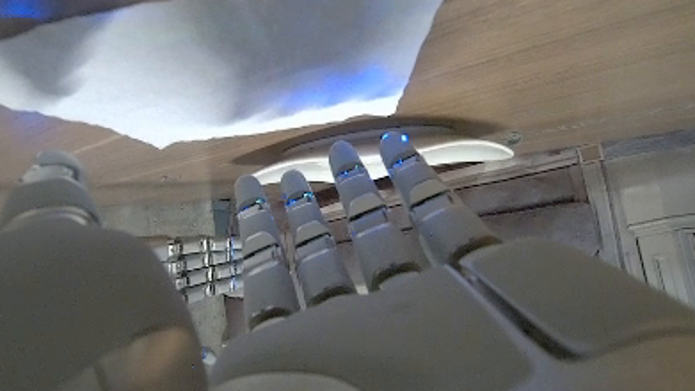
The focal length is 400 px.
Prompt: The spot at (x=276, y=100) to the spot at (x=203, y=315), how far, in mm? A rough figure will do. Leave out the unit.
Response: 943

Prompt: How much deeper does the spot at (x=203, y=315) sit in the image than the spot at (x=624, y=96), in mm? A rough figure will do. Leave out the unit.
Response: 686

Prompt: Which one is more in the foreground, the spot at (x=18, y=82) or the spot at (x=683, y=119)?
Response: spot at (x=18, y=82)

Prompt: Is the spot at (x=475, y=114) more in the foreground than the spot at (x=276, y=100)? (yes/no)
Response: no

Prompt: How far would I have to move to get from the spot at (x=18, y=82) to the spot at (x=475, y=114) in a straight line, in mm? A rough figure will do. Leave out the unit.
Response: 259

Prompt: What's the distance to the spot at (x=631, y=253) from the camera position, in mm? A rough figure will do. Leave out the unit.
Response: 643

Prompt: Distance of the spot at (x=683, y=119) relative to the spot at (x=631, y=253), in mm? A rough figure will do. Leave out the unit.
Response: 212

